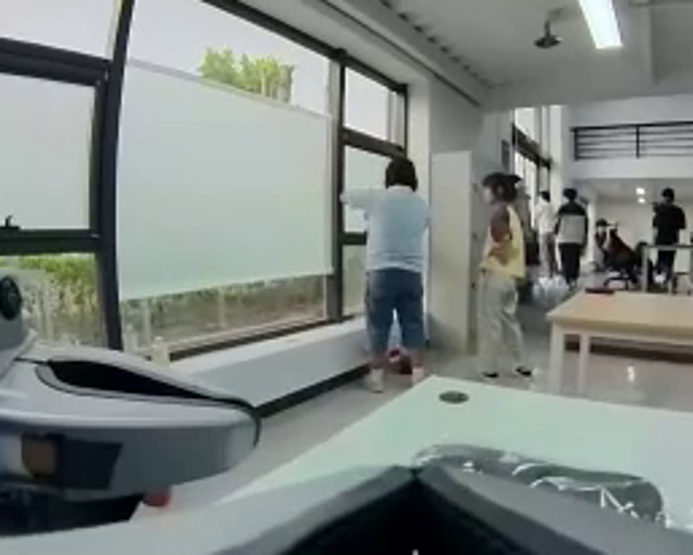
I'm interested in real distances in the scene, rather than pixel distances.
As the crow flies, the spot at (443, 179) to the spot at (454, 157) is 225 mm.
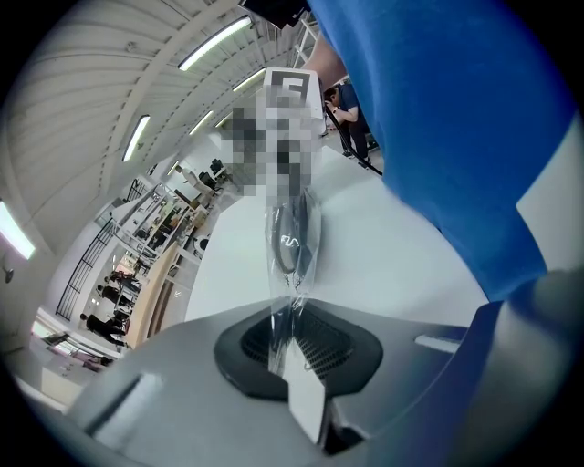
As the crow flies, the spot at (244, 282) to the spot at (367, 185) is 330 mm.
